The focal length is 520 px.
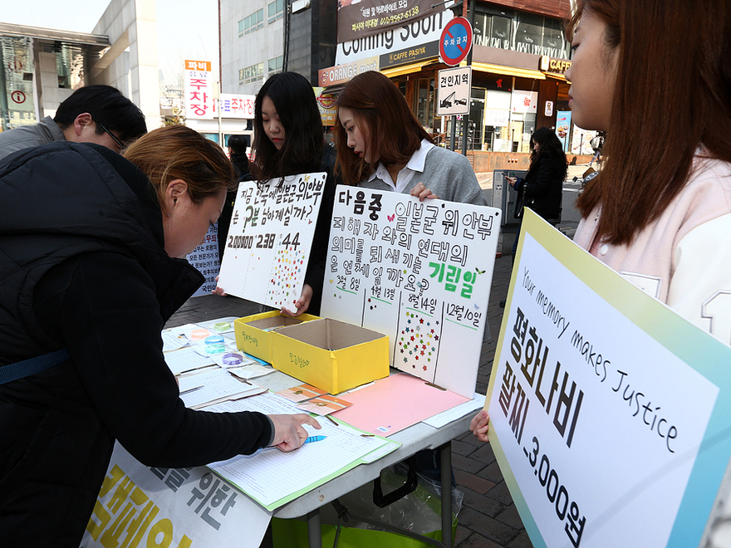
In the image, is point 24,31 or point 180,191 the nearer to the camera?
point 180,191

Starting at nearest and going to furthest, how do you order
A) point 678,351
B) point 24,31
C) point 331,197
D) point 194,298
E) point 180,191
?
point 678,351 < point 180,191 < point 331,197 < point 194,298 < point 24,31

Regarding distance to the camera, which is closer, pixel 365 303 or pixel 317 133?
pixel 365 303

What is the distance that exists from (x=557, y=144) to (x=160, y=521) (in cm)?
534

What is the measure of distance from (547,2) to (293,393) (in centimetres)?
2078

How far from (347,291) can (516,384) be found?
1.03m

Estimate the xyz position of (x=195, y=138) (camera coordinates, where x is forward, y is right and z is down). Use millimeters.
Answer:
(1320, -438, -350)

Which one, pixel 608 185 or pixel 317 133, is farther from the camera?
pixel 317 133

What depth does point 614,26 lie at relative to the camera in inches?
35.6

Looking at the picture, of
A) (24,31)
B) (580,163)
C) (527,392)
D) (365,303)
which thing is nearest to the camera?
(527,392)

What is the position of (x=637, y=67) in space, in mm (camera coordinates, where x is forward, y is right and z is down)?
(837, 436, -331)

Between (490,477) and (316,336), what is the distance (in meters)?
1.33

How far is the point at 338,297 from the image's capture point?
209 cm

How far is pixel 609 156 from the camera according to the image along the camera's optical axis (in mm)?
909

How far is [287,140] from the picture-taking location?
245cm

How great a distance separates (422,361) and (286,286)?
76cm

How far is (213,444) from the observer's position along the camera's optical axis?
43.6 inches

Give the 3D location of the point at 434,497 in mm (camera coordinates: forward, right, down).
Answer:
(1861, 249, 805)

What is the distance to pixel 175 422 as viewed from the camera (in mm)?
1038

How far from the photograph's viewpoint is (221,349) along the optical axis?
206 centimetres

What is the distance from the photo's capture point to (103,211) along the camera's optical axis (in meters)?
0.96

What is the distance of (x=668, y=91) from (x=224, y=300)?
18.9ft

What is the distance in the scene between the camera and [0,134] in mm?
2386
